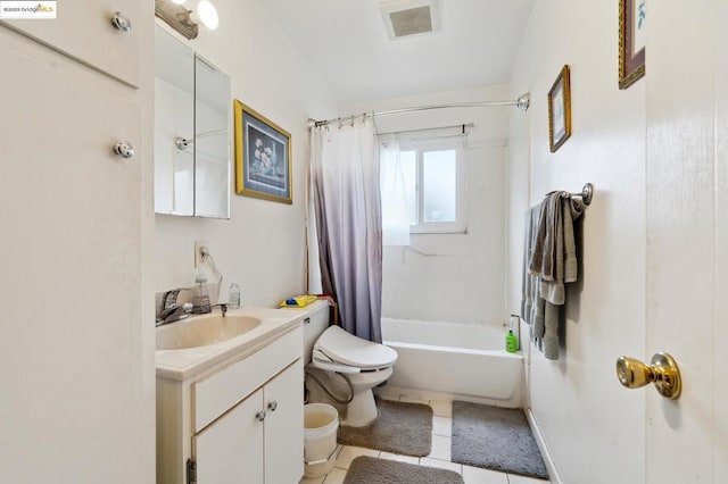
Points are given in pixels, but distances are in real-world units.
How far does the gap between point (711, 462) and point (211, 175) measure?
1629 millimetres

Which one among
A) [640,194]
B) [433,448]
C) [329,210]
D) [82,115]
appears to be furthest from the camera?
[329,210]

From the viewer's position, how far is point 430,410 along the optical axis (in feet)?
6.84

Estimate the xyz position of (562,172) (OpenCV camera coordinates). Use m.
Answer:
(0.87, -0.31, 1.36)

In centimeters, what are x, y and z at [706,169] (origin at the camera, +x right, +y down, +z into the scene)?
(44, -9, 40)

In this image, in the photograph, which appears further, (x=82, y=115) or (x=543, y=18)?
(x=543, y=18)

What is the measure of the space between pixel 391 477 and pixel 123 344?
1430 mm

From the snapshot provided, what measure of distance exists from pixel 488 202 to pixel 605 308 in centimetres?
191

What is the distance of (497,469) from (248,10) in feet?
8.91

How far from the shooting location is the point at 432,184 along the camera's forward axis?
2898 mm

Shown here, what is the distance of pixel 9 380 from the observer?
427mm

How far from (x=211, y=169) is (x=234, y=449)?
1.11 m

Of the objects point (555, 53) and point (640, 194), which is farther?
point (555, 53)

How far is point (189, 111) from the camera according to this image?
4.31ft

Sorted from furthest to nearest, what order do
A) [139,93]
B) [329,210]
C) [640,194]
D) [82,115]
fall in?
[329,210] > [640,194] > [139,93] > [82,115]

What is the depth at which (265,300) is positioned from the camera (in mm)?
1771

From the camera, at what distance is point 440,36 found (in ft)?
6.57

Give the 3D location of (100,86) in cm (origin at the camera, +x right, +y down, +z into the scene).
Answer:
(-46, -27, 54)

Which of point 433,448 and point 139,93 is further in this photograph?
point 433,448

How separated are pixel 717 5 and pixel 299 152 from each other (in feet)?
6.64

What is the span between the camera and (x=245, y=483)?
3.23 ft

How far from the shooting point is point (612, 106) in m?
0.92

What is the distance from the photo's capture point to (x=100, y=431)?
547mm
